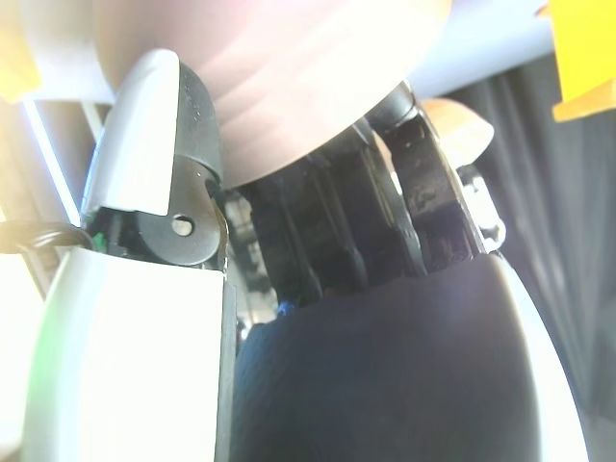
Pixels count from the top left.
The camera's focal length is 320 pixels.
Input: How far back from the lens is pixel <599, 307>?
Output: About 71.4 cm
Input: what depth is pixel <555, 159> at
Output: About 71.5 cm
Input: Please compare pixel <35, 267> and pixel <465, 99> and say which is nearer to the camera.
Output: Pixel <35, 267>
